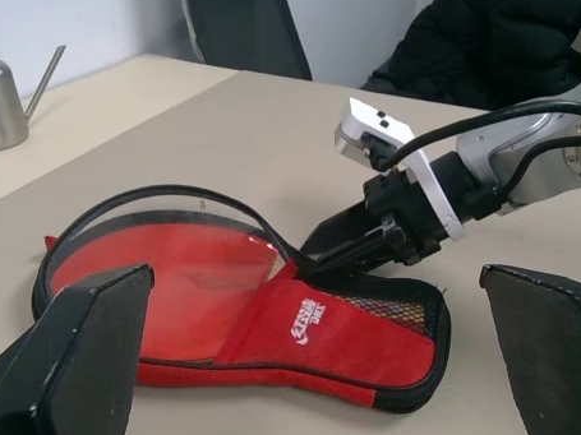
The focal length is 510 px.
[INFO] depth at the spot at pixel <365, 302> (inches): 13.7
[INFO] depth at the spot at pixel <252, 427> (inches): 11.0
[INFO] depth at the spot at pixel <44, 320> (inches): 2.7
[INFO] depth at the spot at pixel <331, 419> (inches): 11.3
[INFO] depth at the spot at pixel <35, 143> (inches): 24.4
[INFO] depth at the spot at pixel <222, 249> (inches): 15.2
